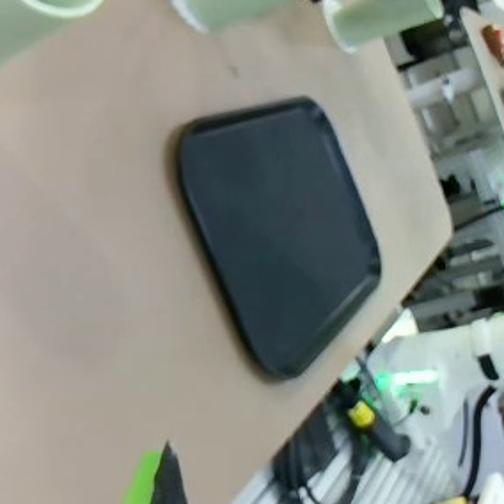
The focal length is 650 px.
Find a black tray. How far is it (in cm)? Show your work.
Location: (268, 190)
Endpoints: (238, 113), (328, 341)
Span in the image = √((328 - 238)² + (341 - 113)²) = 245 px
Real span ≈ 26.2 cm
Depth = focal length × real span / span in the image = 650 × 26.2 / 245 = 69.5 cm
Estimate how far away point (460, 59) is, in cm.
286.8
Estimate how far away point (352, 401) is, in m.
0.946
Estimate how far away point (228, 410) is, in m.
0.533
